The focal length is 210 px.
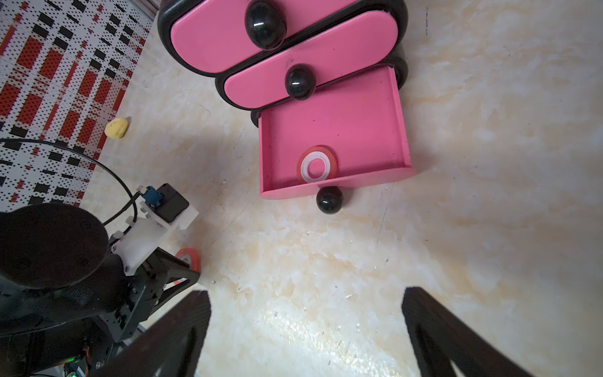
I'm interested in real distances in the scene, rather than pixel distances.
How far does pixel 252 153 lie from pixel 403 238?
24.5 cm

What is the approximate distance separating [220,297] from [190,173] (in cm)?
21.7

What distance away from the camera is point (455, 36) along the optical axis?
0.255 m

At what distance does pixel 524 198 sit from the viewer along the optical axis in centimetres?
19.1

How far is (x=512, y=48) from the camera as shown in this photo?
225mm

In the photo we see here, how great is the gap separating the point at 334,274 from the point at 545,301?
176 millimetres

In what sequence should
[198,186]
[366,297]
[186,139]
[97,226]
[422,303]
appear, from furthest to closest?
[186,139] → [198,186] → [366,297] → [97,226] → [422,303]

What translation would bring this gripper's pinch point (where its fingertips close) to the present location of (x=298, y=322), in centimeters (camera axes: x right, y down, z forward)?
(-0.5, 9.8, 15.1)

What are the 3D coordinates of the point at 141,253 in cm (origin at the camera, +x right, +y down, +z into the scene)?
(-17.6, 6.9, 23.1)

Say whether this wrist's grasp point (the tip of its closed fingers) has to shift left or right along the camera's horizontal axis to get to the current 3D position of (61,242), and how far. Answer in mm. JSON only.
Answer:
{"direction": "left", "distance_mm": 172}

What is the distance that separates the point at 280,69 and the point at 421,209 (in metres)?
0.195

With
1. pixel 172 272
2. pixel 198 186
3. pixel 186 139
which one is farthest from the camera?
pixel 186 139

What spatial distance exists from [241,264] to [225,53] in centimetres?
24.1

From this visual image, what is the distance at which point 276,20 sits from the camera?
0.148 metres

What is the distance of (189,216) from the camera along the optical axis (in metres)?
0.270

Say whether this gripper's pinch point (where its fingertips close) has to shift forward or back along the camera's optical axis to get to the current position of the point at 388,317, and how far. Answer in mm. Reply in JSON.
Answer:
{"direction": "forward", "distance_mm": 116}

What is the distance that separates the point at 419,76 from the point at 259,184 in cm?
25.2

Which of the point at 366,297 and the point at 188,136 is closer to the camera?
the point at 366,297

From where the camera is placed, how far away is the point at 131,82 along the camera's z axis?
617 millimetres

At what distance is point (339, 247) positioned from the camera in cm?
24.9

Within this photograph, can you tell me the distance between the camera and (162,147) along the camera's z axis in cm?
46.0

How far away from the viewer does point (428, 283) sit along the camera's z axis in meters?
0.205

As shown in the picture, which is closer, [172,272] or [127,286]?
[127,286]

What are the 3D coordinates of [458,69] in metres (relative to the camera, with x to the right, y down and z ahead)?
(0.180, -0.124, 0.243)

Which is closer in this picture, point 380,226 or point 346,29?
point 346,29

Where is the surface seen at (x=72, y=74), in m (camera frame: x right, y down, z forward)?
(-0.601, -0.268, 0.548)

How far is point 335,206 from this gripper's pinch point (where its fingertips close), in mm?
150
